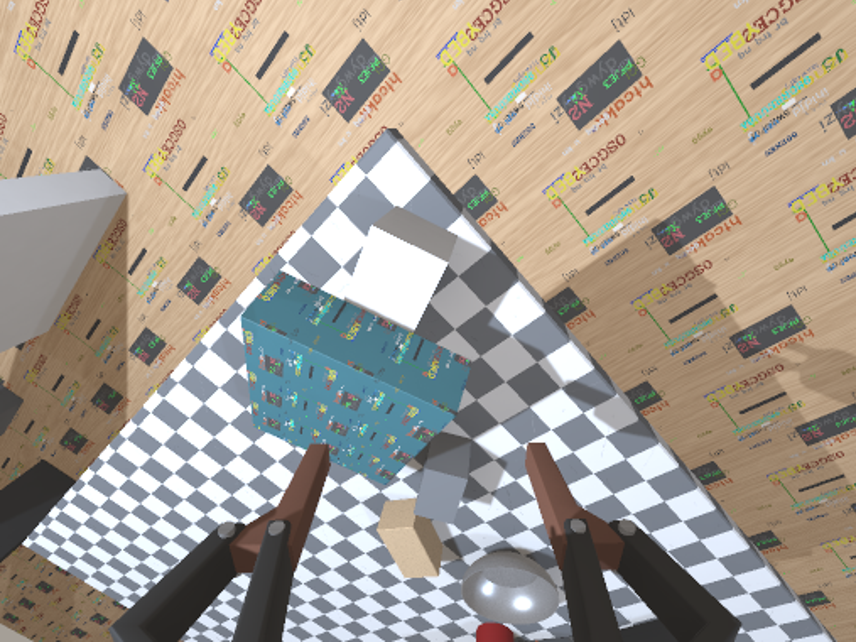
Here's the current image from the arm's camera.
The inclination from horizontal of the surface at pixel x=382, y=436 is 23°.
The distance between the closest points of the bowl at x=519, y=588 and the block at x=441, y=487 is 3.6 inches.
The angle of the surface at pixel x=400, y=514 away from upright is 0°.
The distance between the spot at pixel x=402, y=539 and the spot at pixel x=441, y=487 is 4.3 inches.
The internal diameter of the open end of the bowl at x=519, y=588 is 4.1 inches.
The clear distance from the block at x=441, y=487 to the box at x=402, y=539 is 1.5 inches.
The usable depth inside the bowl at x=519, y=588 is 1.1 inches.
